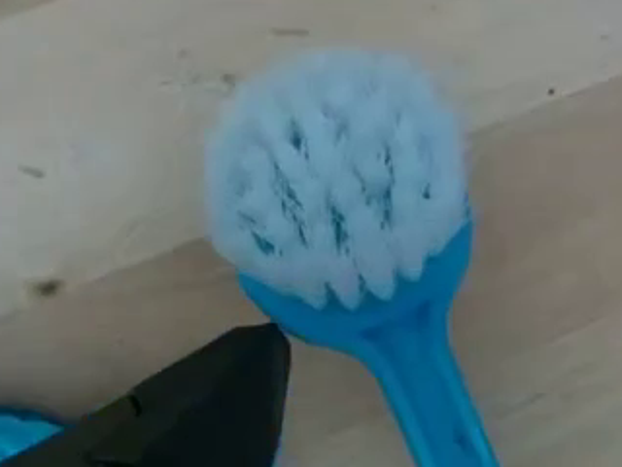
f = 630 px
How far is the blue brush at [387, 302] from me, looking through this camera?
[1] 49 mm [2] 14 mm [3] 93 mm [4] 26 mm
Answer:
[3] 93 mm
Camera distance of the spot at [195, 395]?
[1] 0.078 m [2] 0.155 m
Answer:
[1] 0.078 m
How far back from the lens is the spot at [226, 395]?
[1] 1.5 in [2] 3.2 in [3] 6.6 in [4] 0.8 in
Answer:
[2] 3.2 in
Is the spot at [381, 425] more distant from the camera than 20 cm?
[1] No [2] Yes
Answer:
[1] No
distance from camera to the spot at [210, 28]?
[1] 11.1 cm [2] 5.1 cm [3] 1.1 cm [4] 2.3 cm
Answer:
[1] 11.1 cm
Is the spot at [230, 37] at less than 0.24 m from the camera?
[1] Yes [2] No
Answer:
[1] Yes
